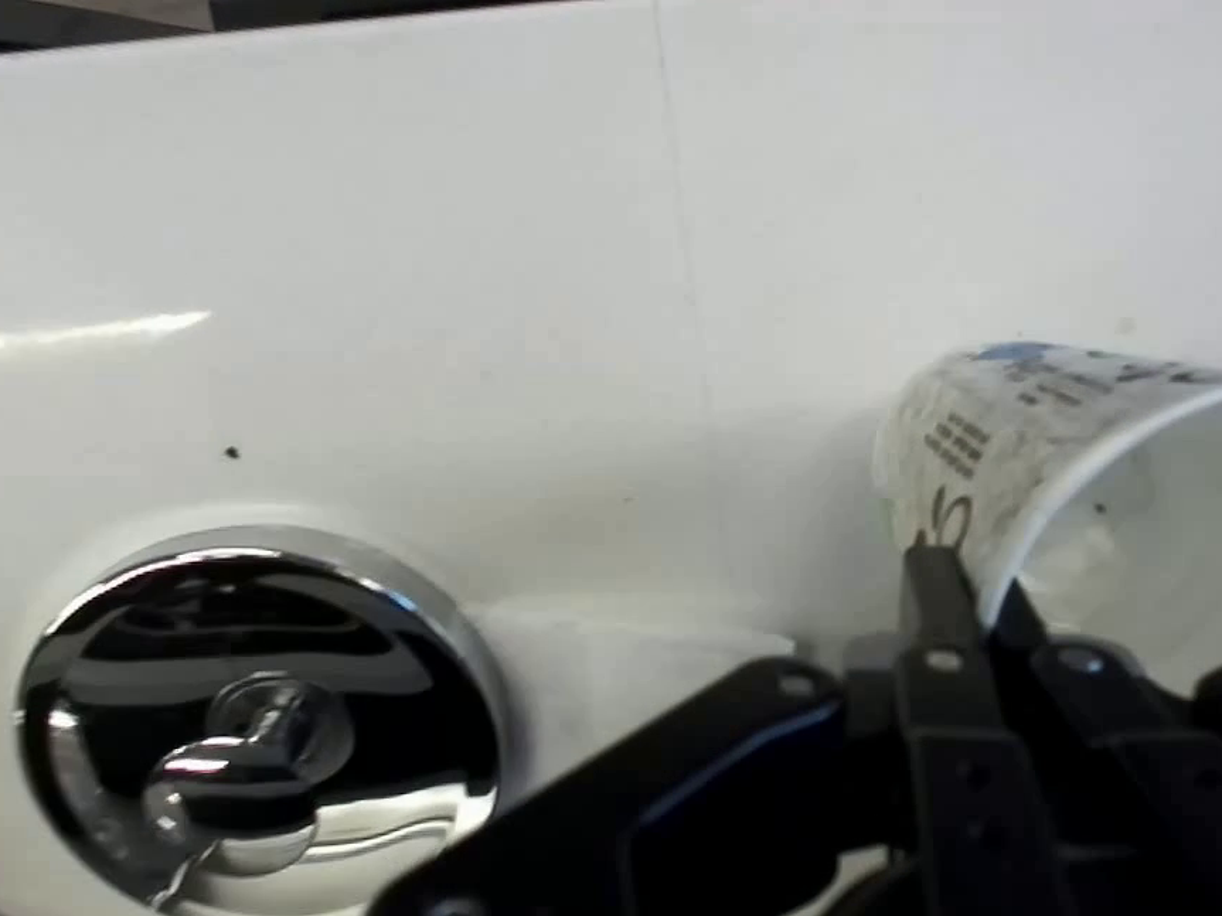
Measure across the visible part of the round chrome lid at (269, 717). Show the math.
True size ≈ 12.8 cm
Opposite edges: (88, 864), (432, 586)
Apparent size = √((432 - 88)² + (864 - 586)²) = 442 px
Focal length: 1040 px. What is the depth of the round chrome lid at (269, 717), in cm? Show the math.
Distance = focal length · true size / apparent size = 1040 · 12.8 / 442 = 30.1 cm
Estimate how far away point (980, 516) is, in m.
0.167
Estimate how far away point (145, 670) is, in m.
0.277
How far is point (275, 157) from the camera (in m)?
0.248
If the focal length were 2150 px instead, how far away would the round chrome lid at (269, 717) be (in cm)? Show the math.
Distance = focal length · true size / apparent size = 2150 · 12.8 / 442 = 62.3 cm
